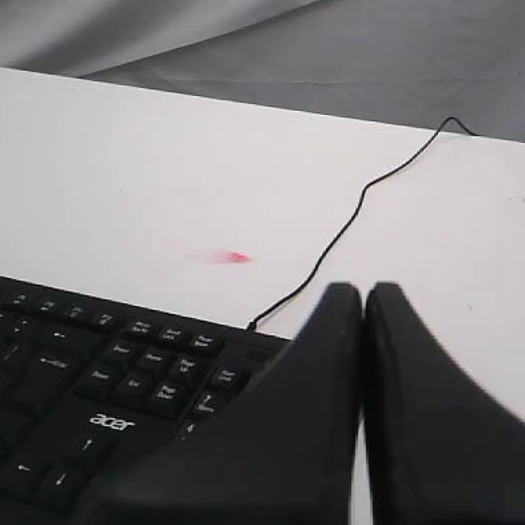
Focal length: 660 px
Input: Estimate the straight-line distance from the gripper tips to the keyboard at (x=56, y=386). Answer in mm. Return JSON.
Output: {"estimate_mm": 254}
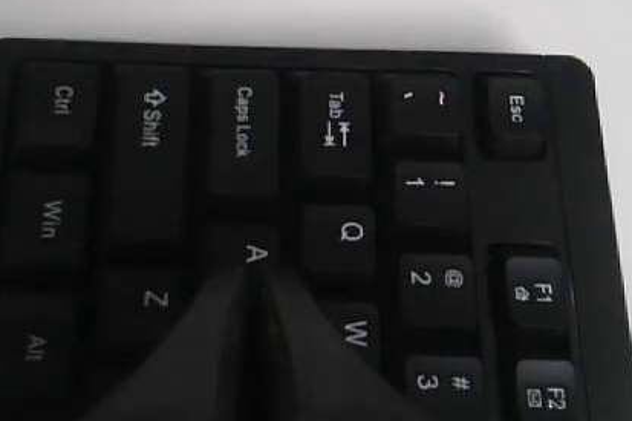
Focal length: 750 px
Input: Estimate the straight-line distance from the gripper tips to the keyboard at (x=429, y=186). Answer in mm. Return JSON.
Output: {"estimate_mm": 55}
